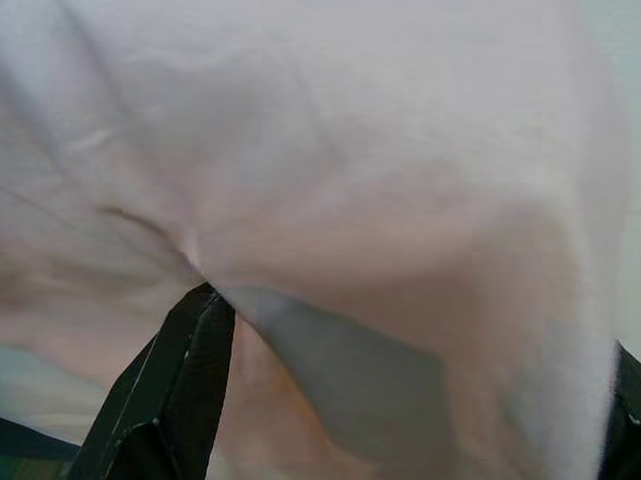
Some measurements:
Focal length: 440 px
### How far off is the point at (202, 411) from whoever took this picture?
8.5 centimetres

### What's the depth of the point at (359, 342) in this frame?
8.8 centimetres

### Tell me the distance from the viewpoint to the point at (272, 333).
9.1 centimetres

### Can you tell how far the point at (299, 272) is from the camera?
8.4 centimetres

